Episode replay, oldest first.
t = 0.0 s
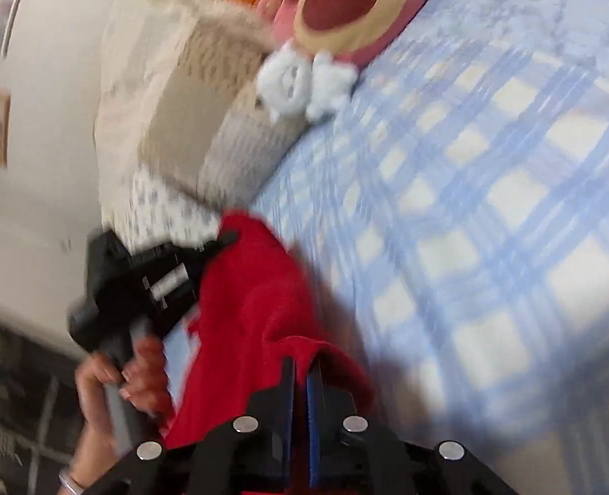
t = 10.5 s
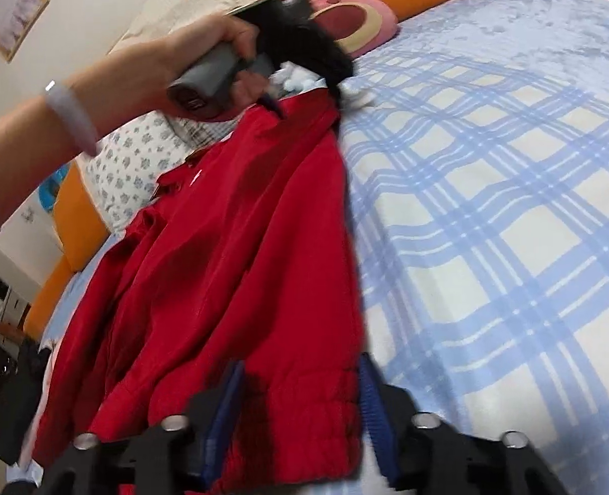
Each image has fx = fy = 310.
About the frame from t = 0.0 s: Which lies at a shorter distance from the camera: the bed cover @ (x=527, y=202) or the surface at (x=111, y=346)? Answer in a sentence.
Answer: The nearer to the camera, of the bed cover @ (x=527, y=202) and the surface at (x=111, y=346), is the bed cover @ (x=527, y=202).
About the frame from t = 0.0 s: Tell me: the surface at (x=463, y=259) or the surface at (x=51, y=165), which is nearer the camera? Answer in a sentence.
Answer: The surface at (x=463, y=259) and the surface at (x=51, y=165) differ in depth, and the closer of them is the surface at (x=463, y=259).
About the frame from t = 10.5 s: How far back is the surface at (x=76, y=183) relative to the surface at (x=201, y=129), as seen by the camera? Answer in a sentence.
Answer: The offset in depth of the surface at (x=76, y=183) relative to the surface at (x=201, y=129) is 19.4 cm.
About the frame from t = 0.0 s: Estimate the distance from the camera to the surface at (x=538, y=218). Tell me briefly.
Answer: The surface at (x=538, y=218) is at a depth of 14.4 cm.
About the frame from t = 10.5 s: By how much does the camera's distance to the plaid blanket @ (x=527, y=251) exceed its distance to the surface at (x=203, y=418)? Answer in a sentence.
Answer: Subtracting the depth of the surface at (x=203, y=418) from that of the plaid blanket @ (x=527, y=251) gives 3.1 cm.
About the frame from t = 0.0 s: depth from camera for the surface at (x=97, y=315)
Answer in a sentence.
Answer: Along the camera's viewing axis, the surface at (x=97, y=315) is 22.3 cm out.
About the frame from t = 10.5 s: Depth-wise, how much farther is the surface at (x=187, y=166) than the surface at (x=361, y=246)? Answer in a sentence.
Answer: The depth gap between the surface at (x=361, y=246) and the farther surface at (x=187, y=166) is 44.7 cm.
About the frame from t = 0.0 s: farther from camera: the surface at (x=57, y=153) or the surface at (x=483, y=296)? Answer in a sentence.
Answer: Between the surface at (x=57, y=153) and the surface at (x=483, y=296), the object deeper in the scene is the surface at (x=57, y=153).
